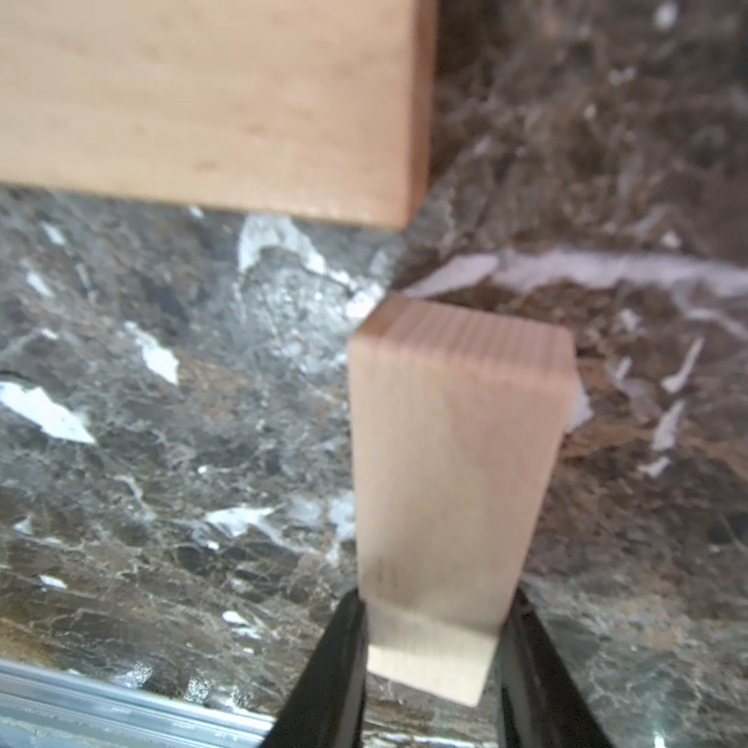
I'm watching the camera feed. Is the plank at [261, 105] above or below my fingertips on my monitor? above
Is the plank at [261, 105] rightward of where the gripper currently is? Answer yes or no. no
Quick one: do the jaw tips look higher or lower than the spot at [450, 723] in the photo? higher
